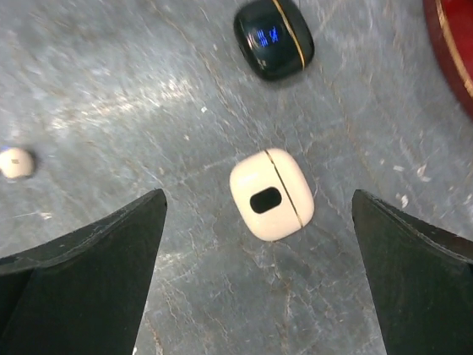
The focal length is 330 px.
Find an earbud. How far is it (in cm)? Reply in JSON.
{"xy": [15, 163], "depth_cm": 18.8}
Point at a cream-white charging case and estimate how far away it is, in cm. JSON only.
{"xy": [270, 191], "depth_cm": 19.4}
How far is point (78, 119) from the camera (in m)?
0.204
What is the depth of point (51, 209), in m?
0.199
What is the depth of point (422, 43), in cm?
23.8
